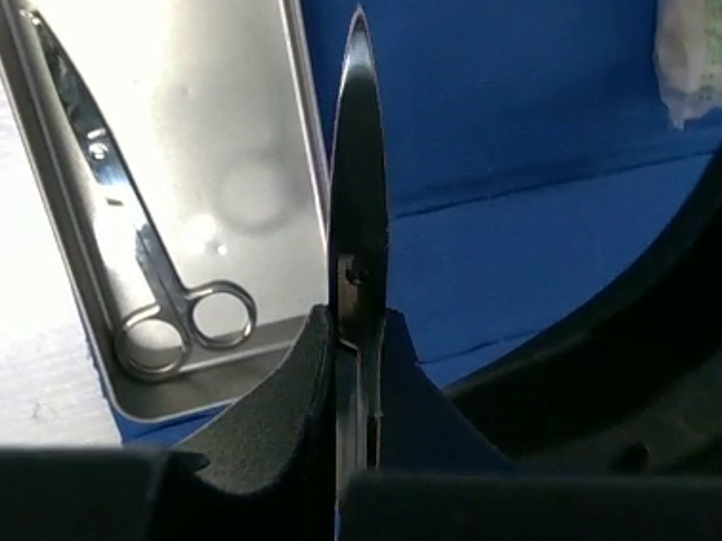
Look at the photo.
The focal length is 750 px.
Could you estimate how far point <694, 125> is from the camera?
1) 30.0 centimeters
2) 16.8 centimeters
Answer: 1
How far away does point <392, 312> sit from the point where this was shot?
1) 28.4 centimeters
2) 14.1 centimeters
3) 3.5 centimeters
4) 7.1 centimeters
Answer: 2
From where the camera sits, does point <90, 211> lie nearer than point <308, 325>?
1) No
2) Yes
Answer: 1
